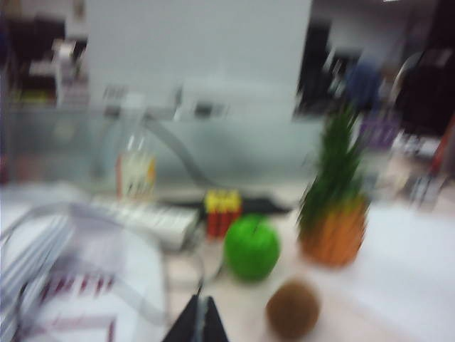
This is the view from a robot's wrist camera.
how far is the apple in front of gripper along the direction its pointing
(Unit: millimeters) Close to 256 mm.
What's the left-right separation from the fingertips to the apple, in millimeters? My estimate is 30 mm right.
